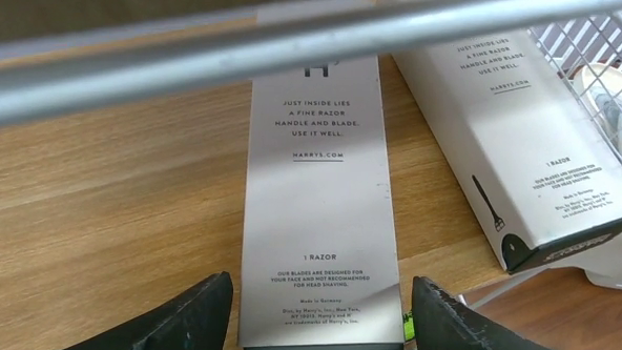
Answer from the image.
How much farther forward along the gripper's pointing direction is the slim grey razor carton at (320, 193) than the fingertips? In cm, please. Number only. 3
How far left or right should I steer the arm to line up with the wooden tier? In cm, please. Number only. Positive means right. -9
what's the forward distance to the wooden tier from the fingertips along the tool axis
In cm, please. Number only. 5
